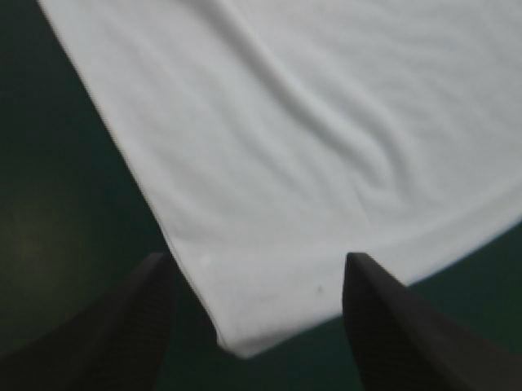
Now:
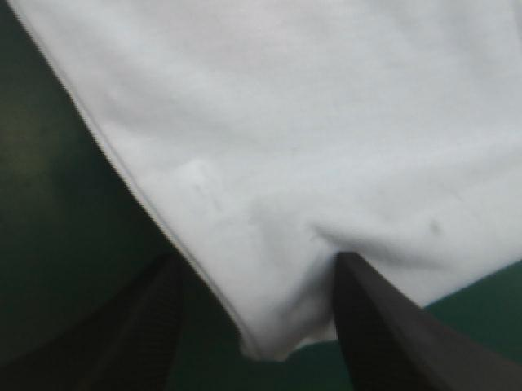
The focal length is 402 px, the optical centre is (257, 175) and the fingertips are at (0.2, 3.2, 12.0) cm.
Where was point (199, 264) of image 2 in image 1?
[203, 300]
